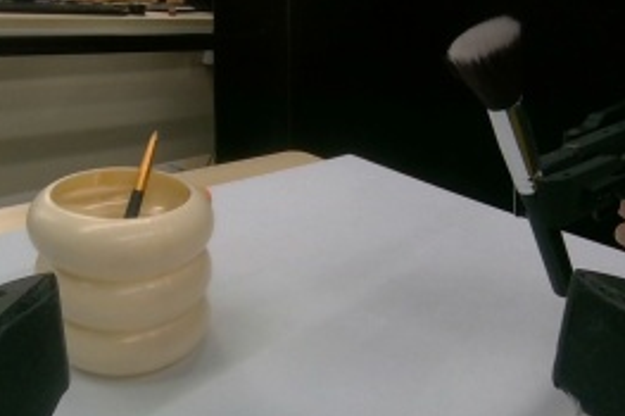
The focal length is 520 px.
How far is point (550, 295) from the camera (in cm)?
42.3
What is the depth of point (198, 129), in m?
2.008
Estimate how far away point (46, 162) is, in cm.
160.9
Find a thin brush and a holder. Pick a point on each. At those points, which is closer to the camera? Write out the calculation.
Thin brush: pixel (141, 177), depth ~ 31.8 cm
Holder: pixel (120, 267), depth ~ 26.1 cm
Compare the depths: 26.1 < 31.8
Answer: holder
